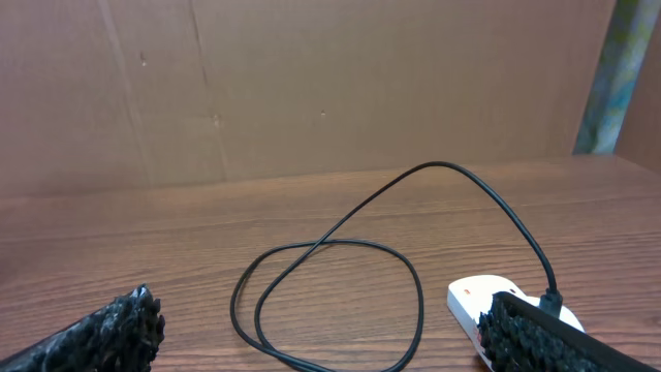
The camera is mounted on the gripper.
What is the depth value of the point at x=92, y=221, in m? around 0.531 metres
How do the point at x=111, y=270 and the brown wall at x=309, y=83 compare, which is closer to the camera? the point at x=111, y=270
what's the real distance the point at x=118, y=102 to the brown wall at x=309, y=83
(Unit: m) around 0.334 metres
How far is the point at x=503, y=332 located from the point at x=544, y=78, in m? around 0.633 metres
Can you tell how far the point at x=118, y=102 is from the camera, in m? around 0.578 metres
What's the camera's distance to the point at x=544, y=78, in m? around 0.578 metres
